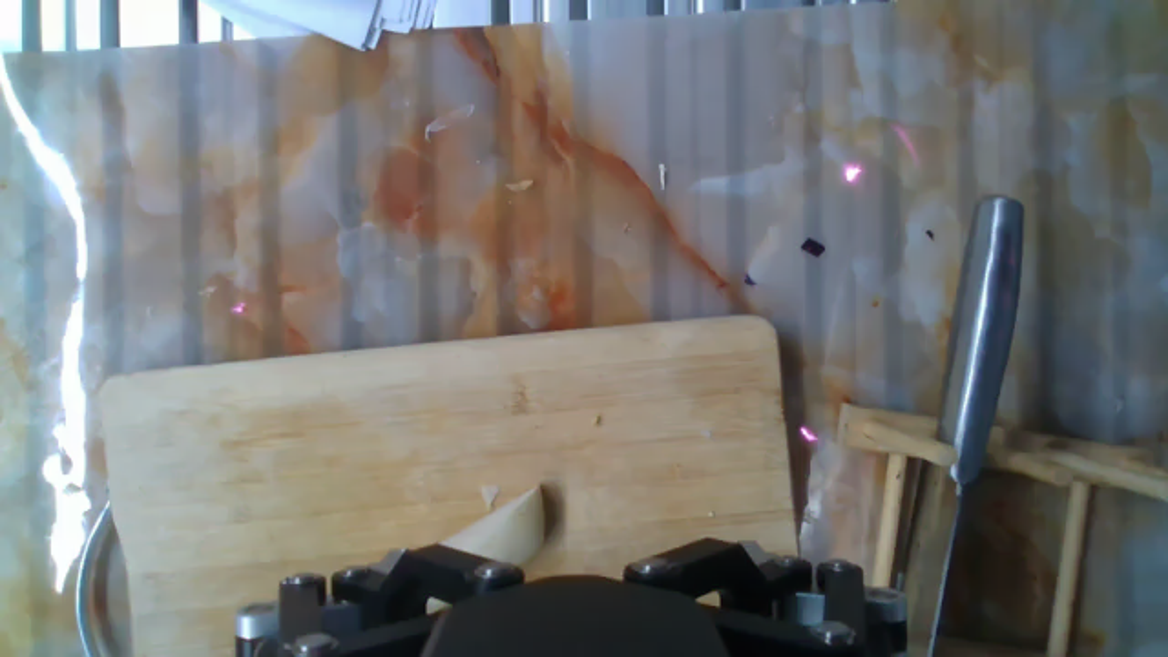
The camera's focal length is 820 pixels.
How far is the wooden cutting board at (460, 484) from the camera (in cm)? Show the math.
Physical size ≈ 33.2 cm
Edge pixels: (115, 520), (787, 451)
Size in the image = sqrt((787 - 115)^2 + (520 - 451)^2) = 676 px
Depth = focal length * physical size / size in the image = 820 * 33.2 / 676 = 40.3 cm
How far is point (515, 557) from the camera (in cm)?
39.5
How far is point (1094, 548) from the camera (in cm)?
43.0
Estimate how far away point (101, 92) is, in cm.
42.2
